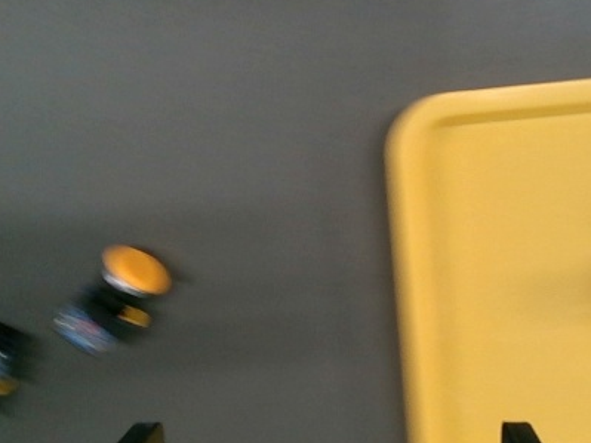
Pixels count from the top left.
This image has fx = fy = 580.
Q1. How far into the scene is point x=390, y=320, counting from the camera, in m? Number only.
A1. 0.420

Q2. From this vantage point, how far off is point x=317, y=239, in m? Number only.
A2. 0.410

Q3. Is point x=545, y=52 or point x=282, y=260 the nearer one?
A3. point x=545, y=52

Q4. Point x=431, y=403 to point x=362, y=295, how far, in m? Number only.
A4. 0.096

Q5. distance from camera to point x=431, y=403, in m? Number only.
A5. 0.414

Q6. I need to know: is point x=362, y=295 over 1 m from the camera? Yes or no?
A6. no

